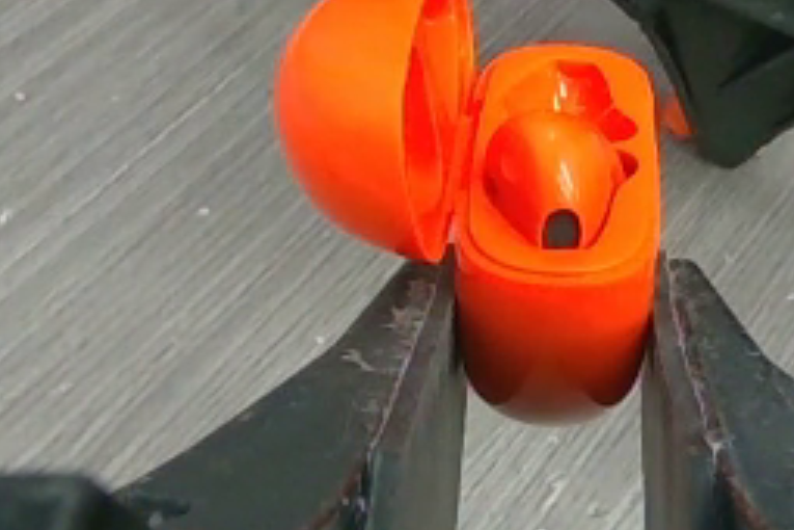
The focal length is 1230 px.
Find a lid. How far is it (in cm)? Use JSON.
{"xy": [378, 73], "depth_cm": 11.5}
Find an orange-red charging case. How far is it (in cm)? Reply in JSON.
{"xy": [521, 166], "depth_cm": 12.0}
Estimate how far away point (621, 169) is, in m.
0.126
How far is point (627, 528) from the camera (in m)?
0.302
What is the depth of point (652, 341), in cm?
11.7
